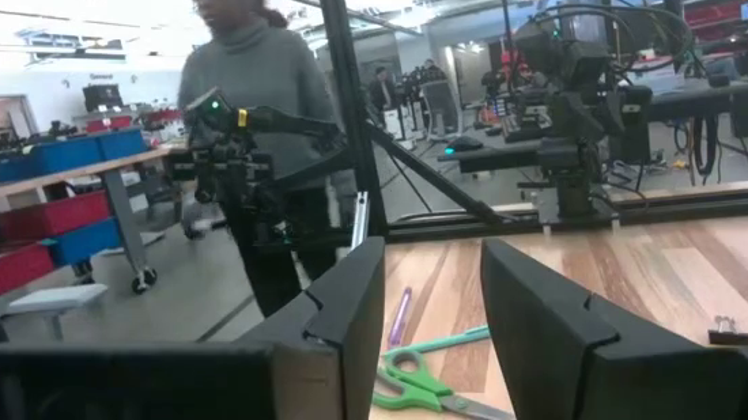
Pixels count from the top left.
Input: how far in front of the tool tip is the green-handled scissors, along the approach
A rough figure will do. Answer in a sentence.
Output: Only counting the approach direction, the green-handled scissors is forward of the fingertip plane by 220 millimetres.
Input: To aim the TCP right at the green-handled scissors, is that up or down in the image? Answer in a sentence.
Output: Pointing the TCP at the green-handled scissors means moving it in the image down.
